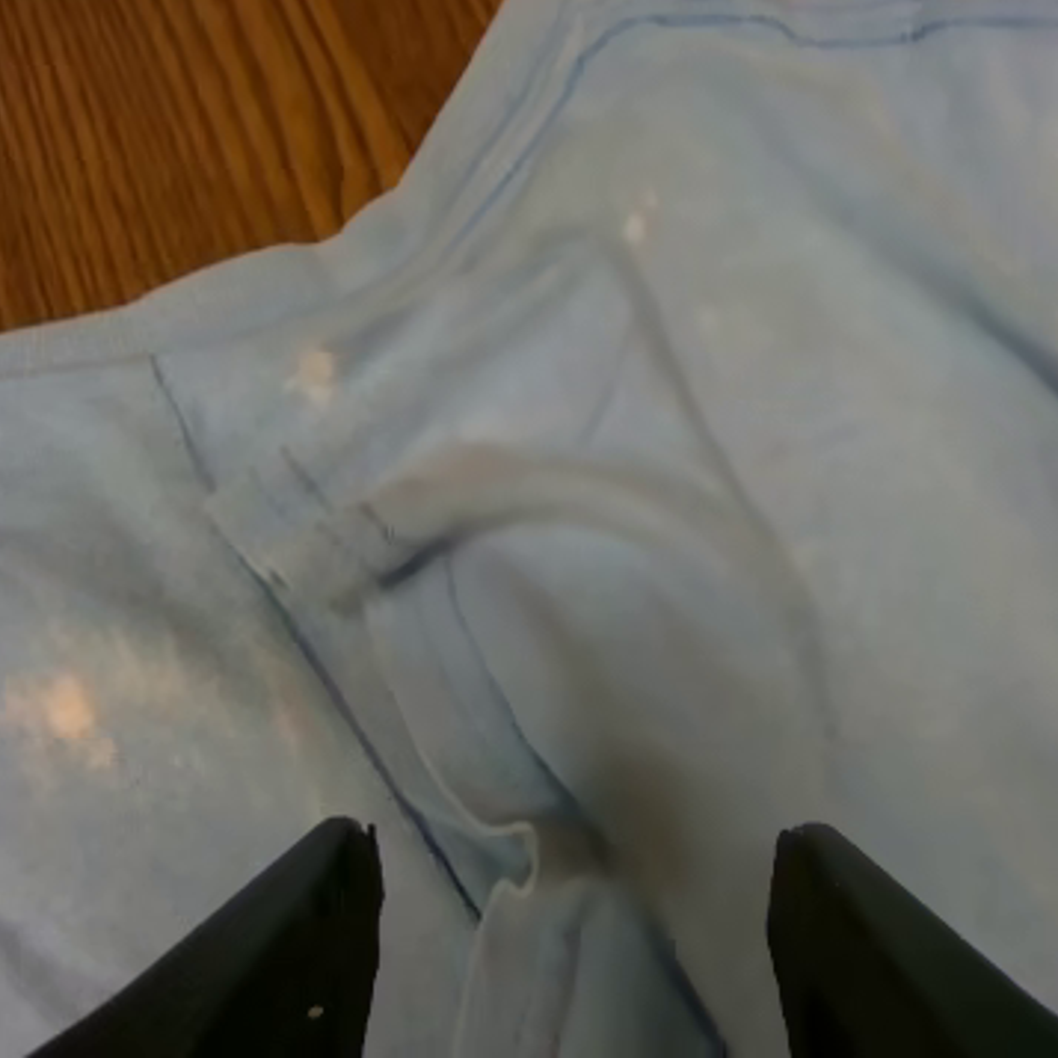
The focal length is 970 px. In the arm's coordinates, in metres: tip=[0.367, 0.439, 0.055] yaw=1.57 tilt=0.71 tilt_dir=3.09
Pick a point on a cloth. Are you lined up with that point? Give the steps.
Cloth: at (860, 454)
Spot straight below the gripper: (556, 844)
Error right in the image ≈ 0.054 m
Error up in the image ≈ 0.066 m
Image right, in the arm's axes = (cos(yaw), sin(yaw)) = (cos(1.57), sin(1.57)) = (0.001, 1.000)
Image up, in the arm's axes = (-sin(yaw), cos(yaw)) = (-1.000, 0.001)
Move = error right × image right + error up × image up = 0.054 × (0.001, 1.000) + 0.066 × (-1.000, 0.001) = (-0.066, 0.054) m
New position = tip + move = (0.367, 0.439) + (-0.066, 0.054) = (0.301, 0.493) m
Length of the move = √((-0.066)² + 0.054²) = 0.085 m
Lined up (within 0.02 m)? 0.085 ≥ 0.02, so no
